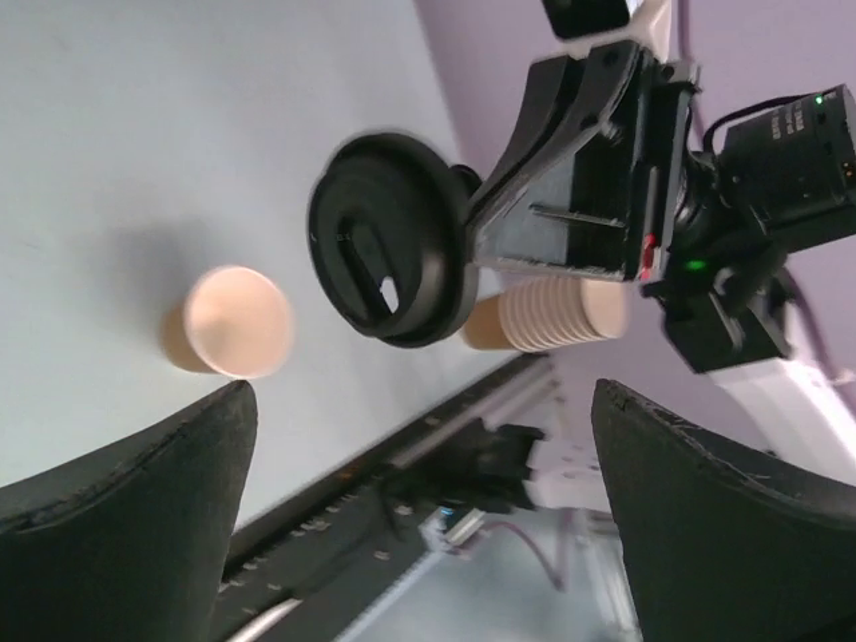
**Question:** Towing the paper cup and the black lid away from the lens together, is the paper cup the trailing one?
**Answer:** no

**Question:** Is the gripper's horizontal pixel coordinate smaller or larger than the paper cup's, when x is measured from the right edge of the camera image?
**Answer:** smaller

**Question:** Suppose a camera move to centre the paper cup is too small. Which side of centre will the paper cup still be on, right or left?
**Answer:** left

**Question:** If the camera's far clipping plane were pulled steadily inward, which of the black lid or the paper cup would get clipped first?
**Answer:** the paper cup

